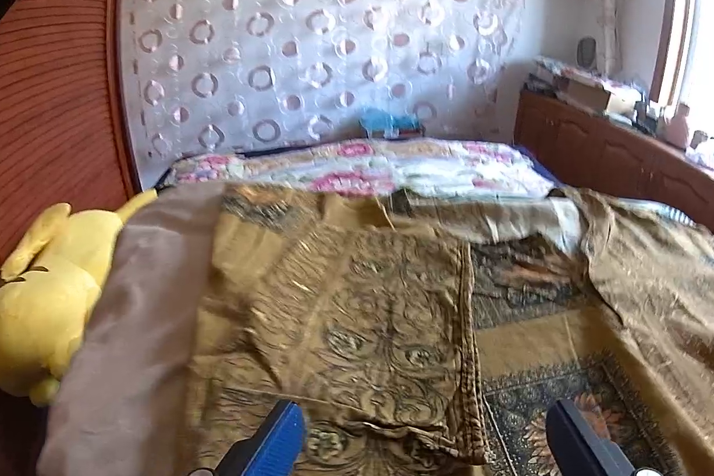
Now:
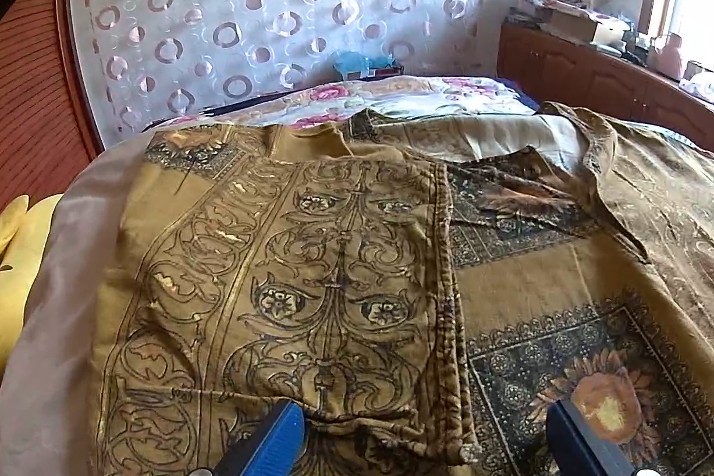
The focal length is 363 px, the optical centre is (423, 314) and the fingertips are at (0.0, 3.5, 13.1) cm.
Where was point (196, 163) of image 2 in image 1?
[268, 220]
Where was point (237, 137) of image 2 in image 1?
[298, 199]
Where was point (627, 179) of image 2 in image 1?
[618, 258]
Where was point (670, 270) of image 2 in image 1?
[644, 335]
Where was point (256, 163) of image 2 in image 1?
[316, 226]
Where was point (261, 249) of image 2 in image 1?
[327, 300]
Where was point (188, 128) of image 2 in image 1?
[256, 185]
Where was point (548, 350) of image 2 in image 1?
[541, 391]
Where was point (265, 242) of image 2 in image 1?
[329, 295]
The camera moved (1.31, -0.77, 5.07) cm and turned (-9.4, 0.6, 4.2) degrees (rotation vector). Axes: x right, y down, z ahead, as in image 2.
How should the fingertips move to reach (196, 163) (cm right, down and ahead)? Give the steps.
Same point in image 1: (268, 220)
Lens distortion: too large to triangulate
Depth ≈ 16.0 cm
Right of the camera ≈ -12.7 cm
Down from the camera ≈ -8.4 cm
From the fingertips = (right, down, depth) - fingertips = (-12.7, -8.4, 16.0) - (0.0, 3.5, 13.1) = (-12.7, -11.9, 2.9) cm
Would the fingertips close on that exact spot? no
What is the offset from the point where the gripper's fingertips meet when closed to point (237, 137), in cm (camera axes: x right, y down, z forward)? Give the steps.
Same point in image 1: (298, 199)
Lens distortion: too large to triangulate
Depth ≈ 19.6 cm
Right of the camera ≈ -12.3 cm
Down from the camera ≈ -11.8 cm
From the fingertips = (right, down, depth) - fingertips = (-12.3, -11.8, 19.6) - (0.0, 3.5, 13.1) = (-12.3, -15.3, 6.5) cm
Would the fingertips close on that exact spot? no
